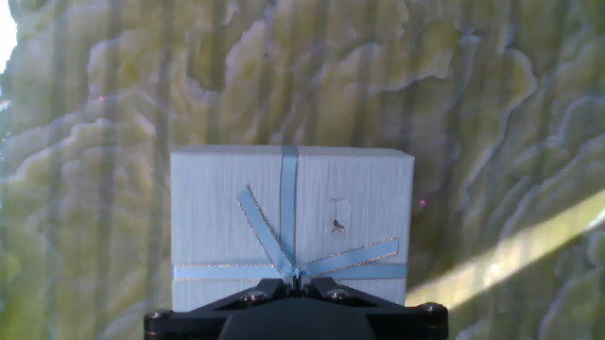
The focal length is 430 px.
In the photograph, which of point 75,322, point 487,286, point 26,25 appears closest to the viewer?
point 26,25

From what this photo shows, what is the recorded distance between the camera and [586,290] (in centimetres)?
37.0

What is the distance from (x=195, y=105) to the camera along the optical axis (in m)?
0.326

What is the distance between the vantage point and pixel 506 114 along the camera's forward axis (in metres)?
0.346

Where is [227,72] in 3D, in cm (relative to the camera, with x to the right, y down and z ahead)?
(-5.9, -7.2, 32.5)

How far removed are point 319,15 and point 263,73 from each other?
0.062m

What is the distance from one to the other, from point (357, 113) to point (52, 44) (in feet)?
0.763

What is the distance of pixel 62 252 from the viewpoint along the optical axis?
330mm

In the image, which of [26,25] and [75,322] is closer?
[26,25]

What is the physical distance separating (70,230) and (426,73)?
30.2 centimetres

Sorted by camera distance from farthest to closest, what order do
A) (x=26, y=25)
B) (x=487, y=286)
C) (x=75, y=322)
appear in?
1. (x=487, y=286)
2. (x=75, y=322)
3. (x=26, y=25)

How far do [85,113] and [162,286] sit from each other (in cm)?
14.5

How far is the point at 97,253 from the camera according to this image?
0.333m

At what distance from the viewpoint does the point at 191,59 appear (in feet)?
1.058

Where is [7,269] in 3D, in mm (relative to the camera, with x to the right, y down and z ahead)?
(-229, 80, 328)

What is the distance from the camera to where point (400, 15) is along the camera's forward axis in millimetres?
331

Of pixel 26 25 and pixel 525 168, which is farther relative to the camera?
pixel 525 168

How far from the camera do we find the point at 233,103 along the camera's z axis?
0.328 metres

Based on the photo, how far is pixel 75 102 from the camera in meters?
0.319

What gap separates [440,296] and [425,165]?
0.364 feet

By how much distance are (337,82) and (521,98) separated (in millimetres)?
150

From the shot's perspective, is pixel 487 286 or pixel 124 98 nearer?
pixel 124 98

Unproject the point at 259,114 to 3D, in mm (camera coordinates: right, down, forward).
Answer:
(-36, -40, 331)
